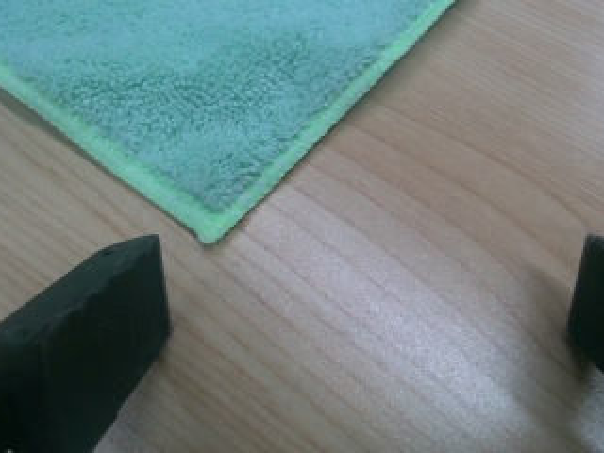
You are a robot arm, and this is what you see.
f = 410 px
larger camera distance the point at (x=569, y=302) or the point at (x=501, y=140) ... the point at (x=501, y=140)
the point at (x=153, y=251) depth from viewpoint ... 8.0 centimetres
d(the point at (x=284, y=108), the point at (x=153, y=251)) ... 6.5 centimetres
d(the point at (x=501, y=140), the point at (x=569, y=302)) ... 4.9 centimetres
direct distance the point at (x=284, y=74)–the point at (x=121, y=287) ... 8.8 centimetres
